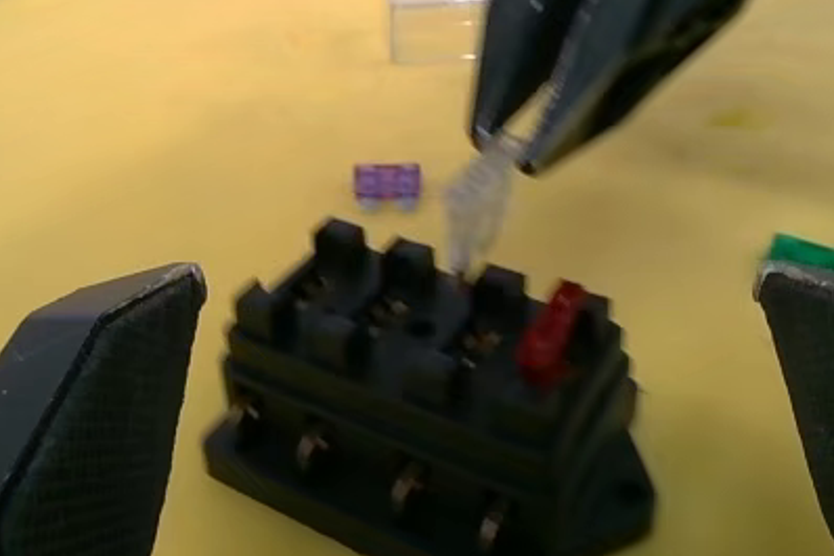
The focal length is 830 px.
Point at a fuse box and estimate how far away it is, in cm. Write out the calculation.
Position in the image: (424, 426)
Edges: (235, 308), (652, 507)
Size in pixels = sqrt((652 - 235)^2 + (507 - 308)^2) = 462 px
Actual size ≈ 7.8 cm
Depth = focal length * actual size / size in pixels = 830 * 7.8 / 462 = 14.0 cm
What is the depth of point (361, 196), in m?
0.23
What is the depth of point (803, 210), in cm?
21.8
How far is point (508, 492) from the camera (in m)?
0.12
